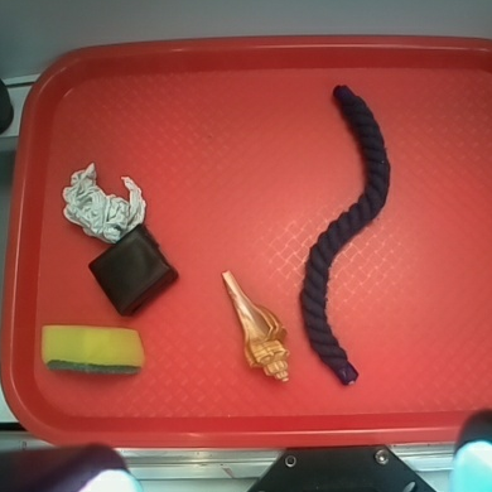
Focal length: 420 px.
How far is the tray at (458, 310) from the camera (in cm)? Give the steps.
Physical size ≈ 29.9 cm
Edge pixels: (288, 38), (297, 444)
Apparent size = √((297 - 288)² + (444 - 38)²) = 406 px
Distance from the camera = focal length · physical size / apparent size = 420 · 29.9 / 406 = 30.9 cm
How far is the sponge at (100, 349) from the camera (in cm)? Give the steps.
Physical size ≈ 6.4 cm
Edge pixels: (42, 347), (143, 351)
Apparent size = √((143 - 42)² + (351 - 347)²) = 101 px
Distance from the camera = focal length · physical size / apparent size = 420 · 6.4 / 101 = 26.6 cm
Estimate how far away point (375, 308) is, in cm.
29.3
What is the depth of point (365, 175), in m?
0.307
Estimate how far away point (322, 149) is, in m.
0.309
